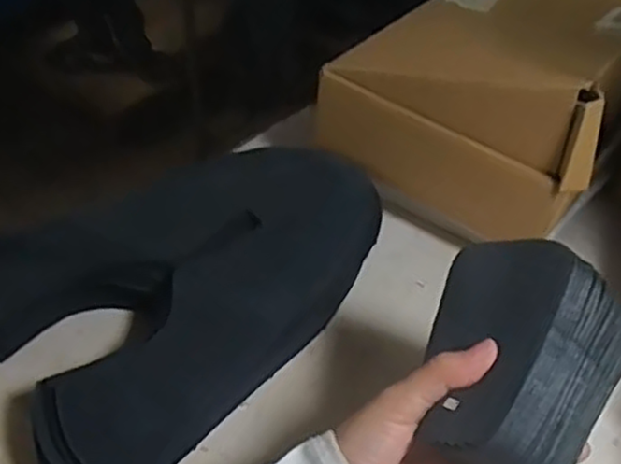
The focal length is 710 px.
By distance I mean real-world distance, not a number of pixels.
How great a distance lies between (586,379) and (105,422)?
24.7cm

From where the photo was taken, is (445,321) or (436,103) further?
(436,103)

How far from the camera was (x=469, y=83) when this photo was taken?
1.610 ft

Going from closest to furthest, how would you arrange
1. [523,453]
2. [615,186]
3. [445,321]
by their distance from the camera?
[523,453] < [445,321] < [615,186]

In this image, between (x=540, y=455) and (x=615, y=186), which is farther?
(x=615, y=186)

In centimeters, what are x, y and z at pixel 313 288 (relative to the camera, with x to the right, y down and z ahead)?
(0.2, 3.7, 46.8)

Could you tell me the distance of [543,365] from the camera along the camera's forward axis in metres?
0.316

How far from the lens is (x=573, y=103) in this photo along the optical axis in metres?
0.454

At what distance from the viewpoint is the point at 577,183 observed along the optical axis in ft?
1.564

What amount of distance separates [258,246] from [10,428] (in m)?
0.200

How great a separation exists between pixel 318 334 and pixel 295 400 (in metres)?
0.056

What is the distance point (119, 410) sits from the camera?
38.5 cm

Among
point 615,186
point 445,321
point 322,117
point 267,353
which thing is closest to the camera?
point 445,321

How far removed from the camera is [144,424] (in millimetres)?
390

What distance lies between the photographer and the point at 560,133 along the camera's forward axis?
1.526 ft

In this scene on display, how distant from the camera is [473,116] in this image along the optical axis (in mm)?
502

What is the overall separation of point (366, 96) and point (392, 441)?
0.284m

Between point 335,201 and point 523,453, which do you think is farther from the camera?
point 335,201

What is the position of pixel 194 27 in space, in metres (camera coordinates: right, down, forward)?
(-0.274, -0.479, 1.669)

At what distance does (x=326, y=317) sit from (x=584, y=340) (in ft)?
0.703

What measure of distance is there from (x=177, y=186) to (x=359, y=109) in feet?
0.498

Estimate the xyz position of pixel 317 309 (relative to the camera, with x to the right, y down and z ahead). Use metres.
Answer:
(0.005, 0.053, 0.487)

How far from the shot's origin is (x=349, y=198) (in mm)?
539
